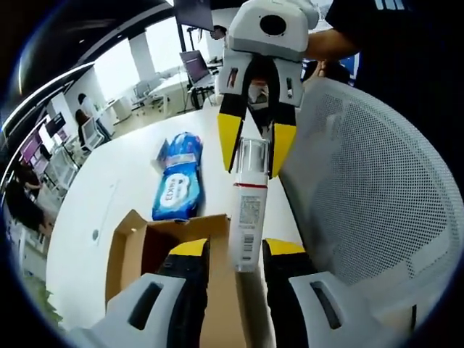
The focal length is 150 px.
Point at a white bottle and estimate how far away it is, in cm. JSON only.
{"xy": [250, 186], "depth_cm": 12.1}
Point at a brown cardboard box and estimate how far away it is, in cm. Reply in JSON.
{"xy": [142, 243], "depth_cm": 20.8}
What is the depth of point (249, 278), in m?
0.232
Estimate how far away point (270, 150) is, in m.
0.131
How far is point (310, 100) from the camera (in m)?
0.288
